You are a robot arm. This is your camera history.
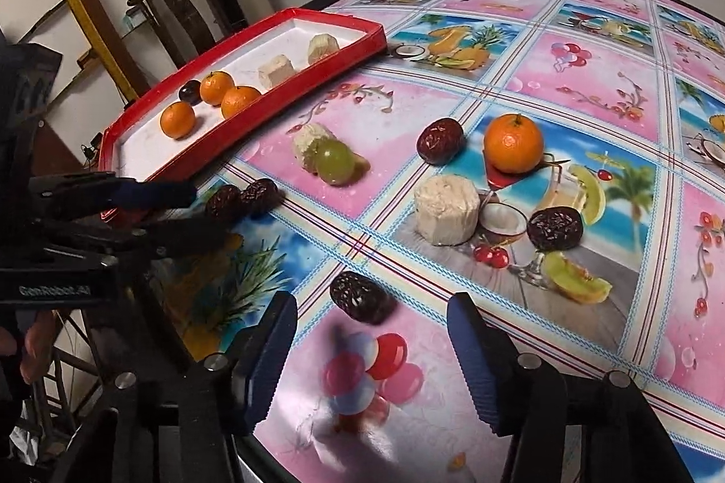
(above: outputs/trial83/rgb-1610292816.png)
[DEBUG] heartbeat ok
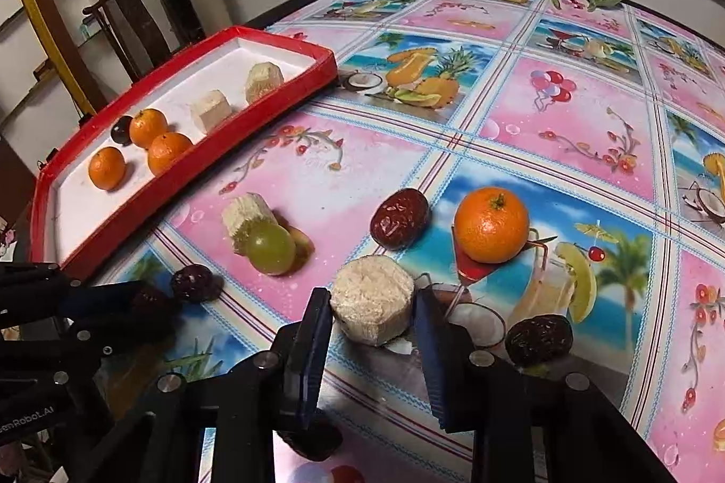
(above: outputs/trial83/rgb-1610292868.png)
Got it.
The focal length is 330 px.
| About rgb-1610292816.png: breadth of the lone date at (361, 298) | 0.7 in |
